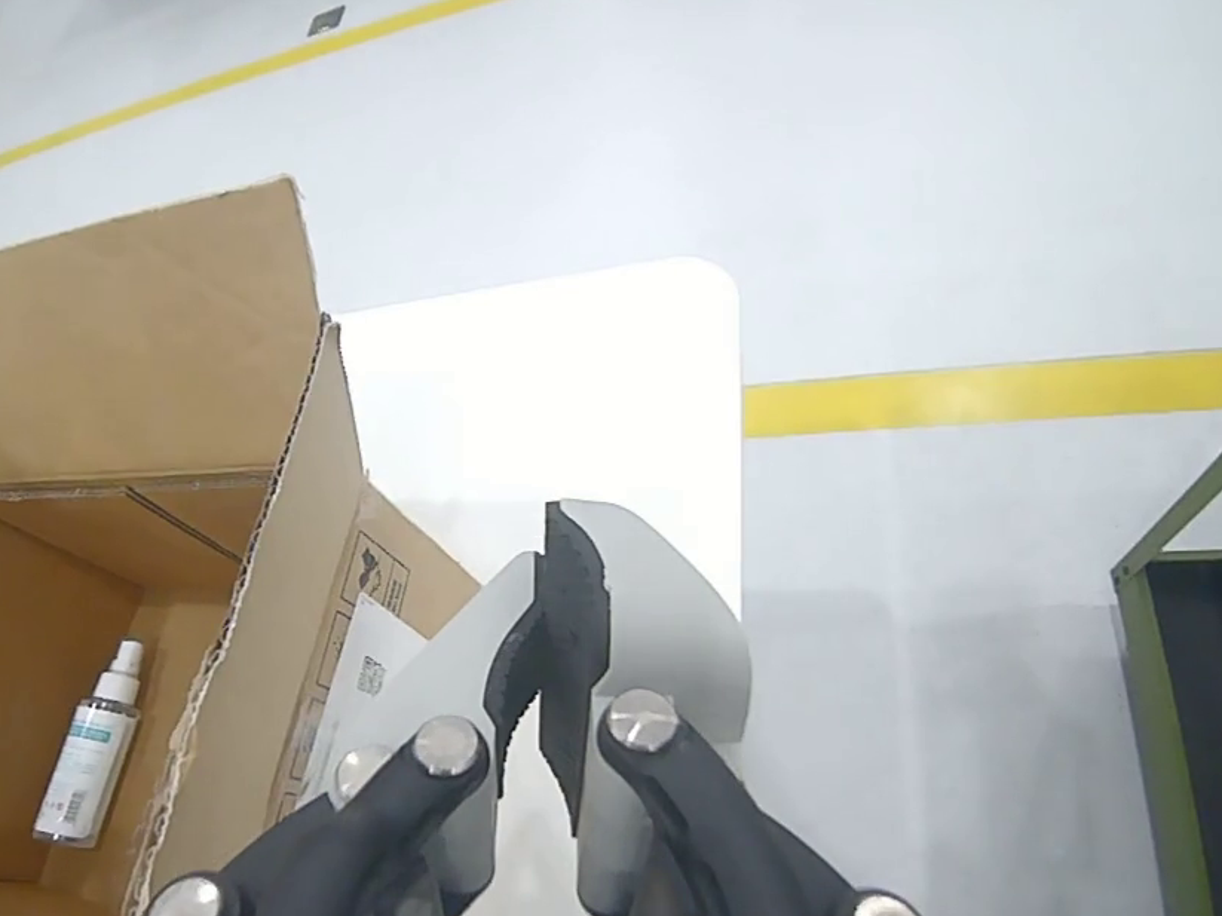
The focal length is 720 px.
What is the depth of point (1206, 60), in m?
1.12
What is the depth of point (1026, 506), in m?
0.95
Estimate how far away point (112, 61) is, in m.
2.54
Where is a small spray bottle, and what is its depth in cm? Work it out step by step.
Position in the image: (86, 772)
Endpoints: (61, 843), (133, 641)
Apparent size = sqrt((133 - 61)^2 + (843 - 641)^2) = 214 px
Real size ≈ 13.9 cm
Distance = focal length * real size / apparent size = 720 * 13.9 / 214 = 46.8 cm
